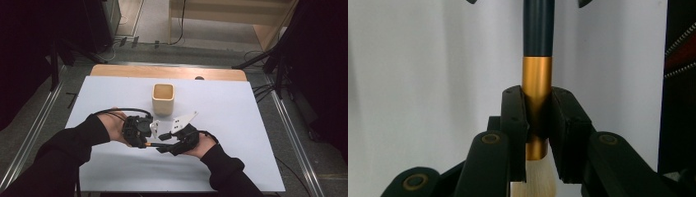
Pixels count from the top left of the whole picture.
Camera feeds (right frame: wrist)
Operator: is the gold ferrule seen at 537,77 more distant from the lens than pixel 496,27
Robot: Nope.
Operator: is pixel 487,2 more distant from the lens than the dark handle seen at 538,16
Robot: Yep.
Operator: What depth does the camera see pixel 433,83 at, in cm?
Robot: 18.4 cm.
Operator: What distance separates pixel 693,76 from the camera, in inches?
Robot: 7.8 in.
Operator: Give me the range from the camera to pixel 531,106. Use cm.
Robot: 8.7 cm.
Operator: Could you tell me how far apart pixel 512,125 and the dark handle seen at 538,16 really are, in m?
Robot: 0.037 m.
